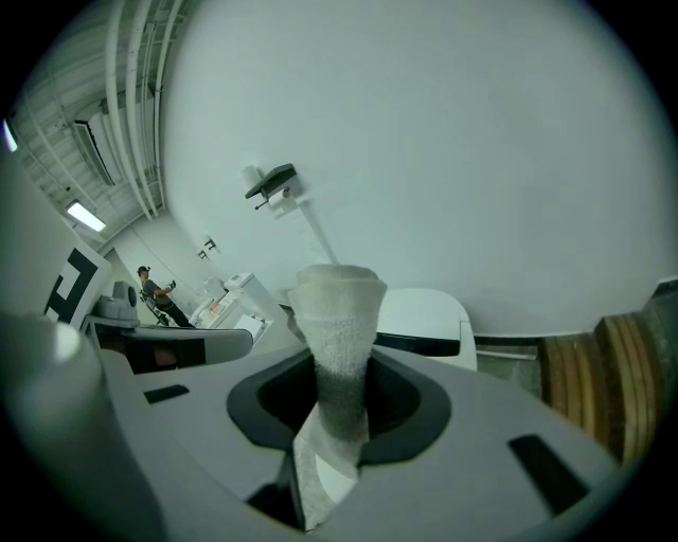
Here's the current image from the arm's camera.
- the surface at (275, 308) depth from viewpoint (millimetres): 1004
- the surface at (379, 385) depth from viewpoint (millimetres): 74
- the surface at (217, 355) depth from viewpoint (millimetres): 101
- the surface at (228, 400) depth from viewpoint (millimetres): 39
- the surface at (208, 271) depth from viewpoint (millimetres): 2907
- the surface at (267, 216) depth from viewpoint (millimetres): 828
